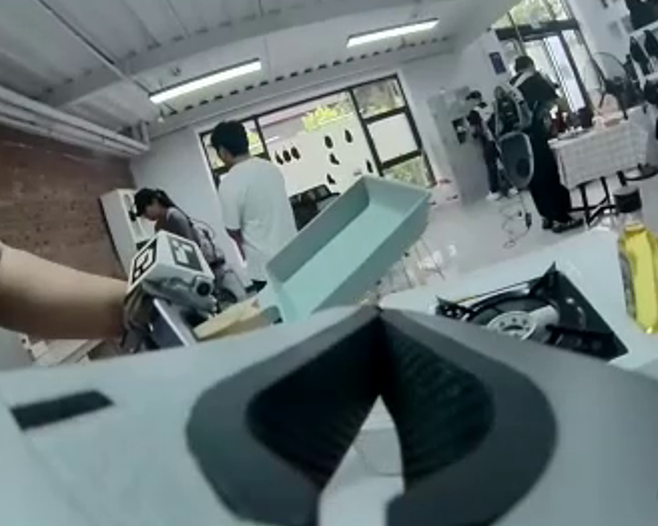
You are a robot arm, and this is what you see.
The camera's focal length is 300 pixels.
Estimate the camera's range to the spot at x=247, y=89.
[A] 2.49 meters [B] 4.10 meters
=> [B]
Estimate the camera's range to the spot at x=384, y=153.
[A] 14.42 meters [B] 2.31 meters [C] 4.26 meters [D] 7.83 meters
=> [C]
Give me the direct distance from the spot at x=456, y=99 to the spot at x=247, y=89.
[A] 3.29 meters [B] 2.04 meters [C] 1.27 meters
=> [A]
